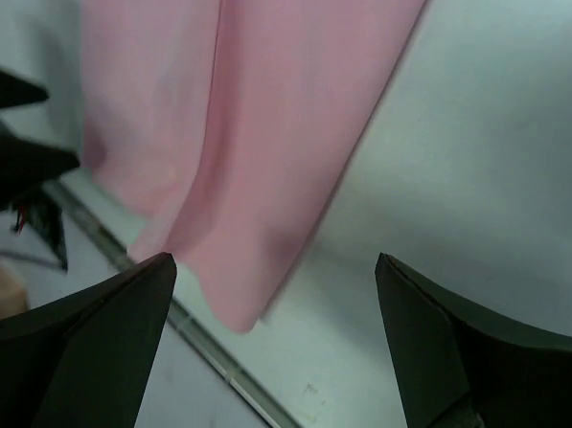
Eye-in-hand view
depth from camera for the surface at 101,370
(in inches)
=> 3.6 inches.
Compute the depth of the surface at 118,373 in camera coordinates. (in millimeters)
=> 100 millimeters.
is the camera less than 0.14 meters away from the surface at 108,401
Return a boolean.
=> True
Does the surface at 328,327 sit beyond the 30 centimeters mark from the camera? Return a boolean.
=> False
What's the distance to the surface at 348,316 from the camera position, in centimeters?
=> 20.7 centimeters.
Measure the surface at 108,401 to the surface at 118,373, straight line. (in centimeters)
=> 0.7 centimeters.
